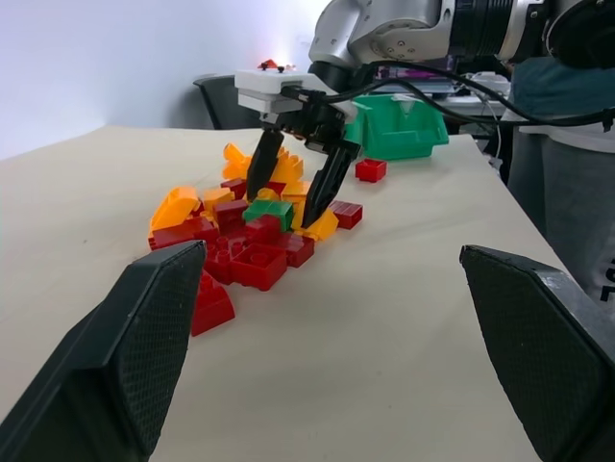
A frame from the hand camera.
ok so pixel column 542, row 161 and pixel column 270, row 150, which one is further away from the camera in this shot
Between pixel column 542, row 161 and pixel column 270, row 150, the greater distance from the camera belongs to pixel column 542, row 161.

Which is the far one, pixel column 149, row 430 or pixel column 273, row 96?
As for pixel column 149, row 430 and pixel column 273, row 96, the farther away is pixel column 273, row 96.

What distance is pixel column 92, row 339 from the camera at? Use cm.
The range from the camera to pixel column 92, row 339 is 5.9 centimetres.

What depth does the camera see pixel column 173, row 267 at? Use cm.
The camera sees pixel column 173, row 267 at a depth of 7.9 centimetres.

